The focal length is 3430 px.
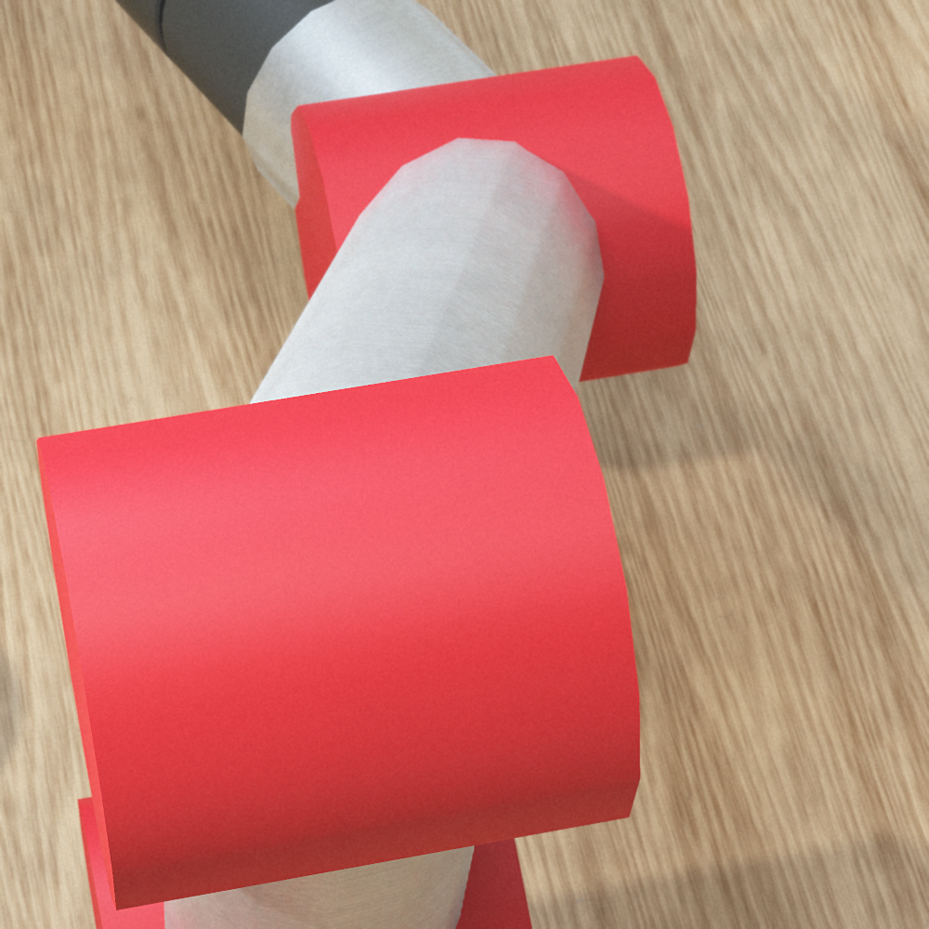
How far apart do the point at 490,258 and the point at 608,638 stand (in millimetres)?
189

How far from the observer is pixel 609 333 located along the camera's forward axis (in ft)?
2.74

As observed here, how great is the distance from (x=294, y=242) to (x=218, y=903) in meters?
0.43

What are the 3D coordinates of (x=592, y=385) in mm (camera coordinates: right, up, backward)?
(37, 23, -995)

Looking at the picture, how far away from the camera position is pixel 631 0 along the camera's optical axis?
43.32 inches

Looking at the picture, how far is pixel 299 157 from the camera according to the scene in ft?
2.81

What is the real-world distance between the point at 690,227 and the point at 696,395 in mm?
171

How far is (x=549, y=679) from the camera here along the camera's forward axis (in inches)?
21.27

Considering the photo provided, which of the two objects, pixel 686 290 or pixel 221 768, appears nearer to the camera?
pixel 221 768

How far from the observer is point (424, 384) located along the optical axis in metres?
0.56

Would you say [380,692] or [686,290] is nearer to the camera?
[380,692]

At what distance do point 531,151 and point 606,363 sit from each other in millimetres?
58

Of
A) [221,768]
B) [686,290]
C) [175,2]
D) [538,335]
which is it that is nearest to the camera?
[221,768]

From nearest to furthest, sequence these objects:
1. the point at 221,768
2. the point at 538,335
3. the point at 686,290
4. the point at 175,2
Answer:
the point at 221,768 < the point at 538,335 < the point at 686,290 < the point at 175,2

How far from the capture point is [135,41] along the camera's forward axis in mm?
1086

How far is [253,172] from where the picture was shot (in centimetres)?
104.9

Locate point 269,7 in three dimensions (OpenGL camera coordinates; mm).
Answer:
(-50, 118, -885)

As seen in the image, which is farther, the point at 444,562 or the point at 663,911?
the point at 663,911

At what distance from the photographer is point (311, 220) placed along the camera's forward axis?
854 mm

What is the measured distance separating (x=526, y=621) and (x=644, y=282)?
300 millimetres

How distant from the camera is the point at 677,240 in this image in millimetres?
826

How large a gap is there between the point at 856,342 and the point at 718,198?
0.228 feet

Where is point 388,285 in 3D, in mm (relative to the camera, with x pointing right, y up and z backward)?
(-15, 35, -679)
